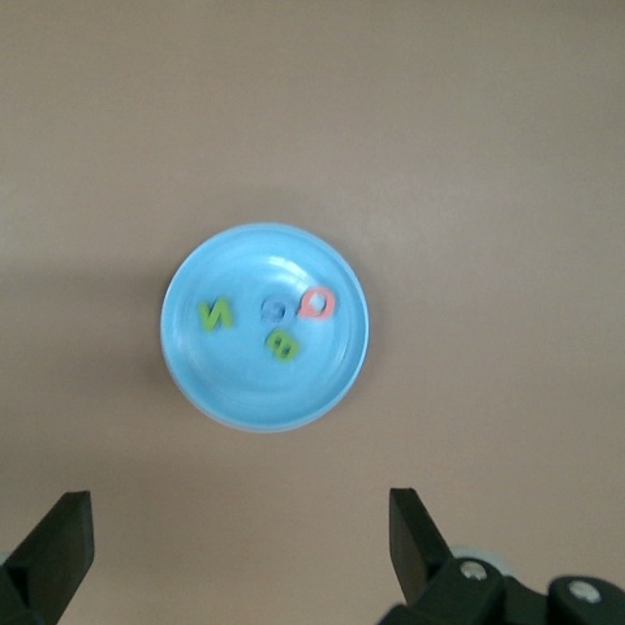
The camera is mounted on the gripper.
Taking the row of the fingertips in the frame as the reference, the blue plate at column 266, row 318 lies above it.
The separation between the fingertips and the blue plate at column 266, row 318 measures 13.3 inches.
